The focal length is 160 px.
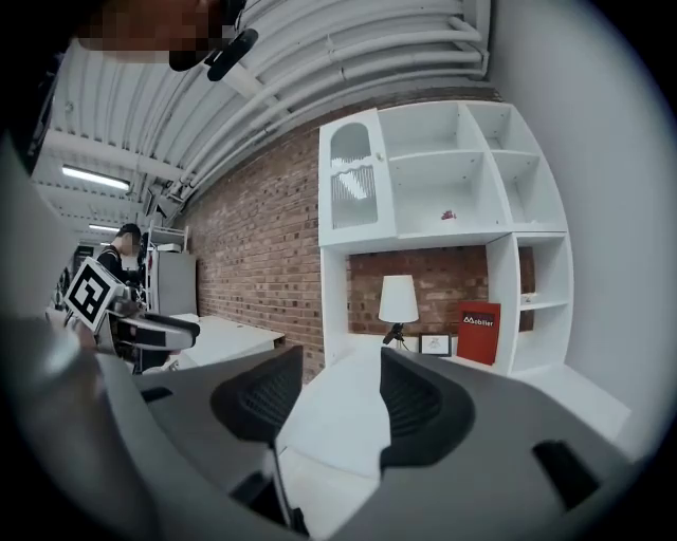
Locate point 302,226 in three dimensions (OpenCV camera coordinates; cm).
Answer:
(-27.9, -29.9, 108.6)

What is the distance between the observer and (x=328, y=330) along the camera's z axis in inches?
24.97

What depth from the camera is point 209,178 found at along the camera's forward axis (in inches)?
69.37

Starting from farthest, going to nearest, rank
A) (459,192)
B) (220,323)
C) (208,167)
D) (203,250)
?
1. (203,250)
2. (208,167)
3. (220,323)
4. (459,192)

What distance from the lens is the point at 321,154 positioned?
0.65m

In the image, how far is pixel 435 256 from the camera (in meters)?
0.75

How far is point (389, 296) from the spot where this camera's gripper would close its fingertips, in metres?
0.52

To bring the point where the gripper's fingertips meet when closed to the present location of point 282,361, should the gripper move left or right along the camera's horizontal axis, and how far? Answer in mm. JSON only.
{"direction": "left", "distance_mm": 24}

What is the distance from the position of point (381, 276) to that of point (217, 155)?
2.16 meters

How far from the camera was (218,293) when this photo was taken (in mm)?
1530

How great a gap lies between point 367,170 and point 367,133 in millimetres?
207

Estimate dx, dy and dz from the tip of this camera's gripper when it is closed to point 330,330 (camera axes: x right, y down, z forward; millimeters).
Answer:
(-40, 205, 543)

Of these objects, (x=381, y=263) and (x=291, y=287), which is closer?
(x=381, y=263)

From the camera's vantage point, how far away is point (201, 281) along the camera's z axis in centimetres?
175.5

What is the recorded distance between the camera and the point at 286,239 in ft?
3.73

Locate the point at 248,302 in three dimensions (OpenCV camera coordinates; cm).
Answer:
(-83.4, 29.9, 129.3)

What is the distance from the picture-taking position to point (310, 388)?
475 mm

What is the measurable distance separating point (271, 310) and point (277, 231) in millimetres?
613

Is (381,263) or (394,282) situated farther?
(381,263)

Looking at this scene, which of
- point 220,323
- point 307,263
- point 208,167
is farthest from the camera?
point 208,167

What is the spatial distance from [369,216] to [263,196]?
3.853ft

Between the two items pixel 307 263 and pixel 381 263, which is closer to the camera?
pixel 381 263

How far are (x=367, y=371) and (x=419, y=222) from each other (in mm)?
714

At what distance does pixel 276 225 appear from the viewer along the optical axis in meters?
1.19

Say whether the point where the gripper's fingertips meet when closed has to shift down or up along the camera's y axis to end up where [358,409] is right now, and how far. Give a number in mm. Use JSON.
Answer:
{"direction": "down", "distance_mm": 354}

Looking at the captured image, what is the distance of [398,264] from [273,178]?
128.0cm

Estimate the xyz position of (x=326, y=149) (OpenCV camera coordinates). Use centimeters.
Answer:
(-7.2, -56.2, 64.6)
